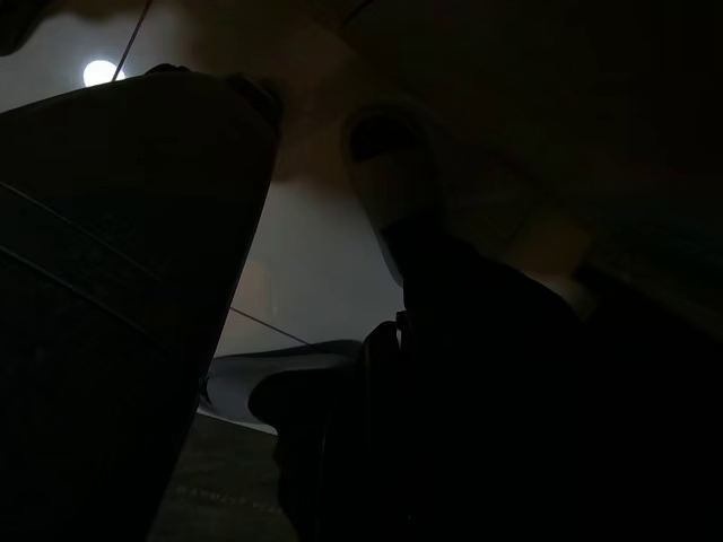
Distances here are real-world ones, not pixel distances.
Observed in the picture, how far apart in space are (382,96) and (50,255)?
485 mm

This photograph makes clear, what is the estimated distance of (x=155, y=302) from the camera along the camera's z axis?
0.308 ft

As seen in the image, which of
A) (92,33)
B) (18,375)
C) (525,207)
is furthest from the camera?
(525,207)

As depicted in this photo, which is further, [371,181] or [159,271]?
[371,181]

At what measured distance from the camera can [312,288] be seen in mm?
630

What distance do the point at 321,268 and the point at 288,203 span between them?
0.100 metres

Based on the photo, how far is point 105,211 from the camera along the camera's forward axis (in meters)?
0.097

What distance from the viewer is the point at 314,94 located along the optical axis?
20.32 inches

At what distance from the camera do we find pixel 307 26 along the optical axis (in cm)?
48.4

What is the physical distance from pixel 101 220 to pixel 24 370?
3.0 cm

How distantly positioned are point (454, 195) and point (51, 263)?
553 mm

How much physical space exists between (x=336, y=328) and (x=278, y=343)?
0.087m

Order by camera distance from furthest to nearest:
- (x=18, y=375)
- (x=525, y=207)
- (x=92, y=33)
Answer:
1. (x=525, y=207)
2. (x=92, y=33)
3. (x=18, y=375)

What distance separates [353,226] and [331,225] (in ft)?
0.092

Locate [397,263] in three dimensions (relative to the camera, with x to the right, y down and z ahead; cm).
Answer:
(4.6, 0.4, 56.1)

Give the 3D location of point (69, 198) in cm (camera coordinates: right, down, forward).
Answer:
(-6.0, -1.3, 9.5)

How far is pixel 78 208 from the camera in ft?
0.308

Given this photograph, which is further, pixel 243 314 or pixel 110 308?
pixel 243 314

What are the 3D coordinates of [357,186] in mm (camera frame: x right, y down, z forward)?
(-2, -90, 560)

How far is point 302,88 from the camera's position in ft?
1.678

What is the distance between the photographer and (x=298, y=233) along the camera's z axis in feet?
1.939

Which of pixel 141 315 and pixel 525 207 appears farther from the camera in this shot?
pixel 525 207

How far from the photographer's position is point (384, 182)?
1.733ft
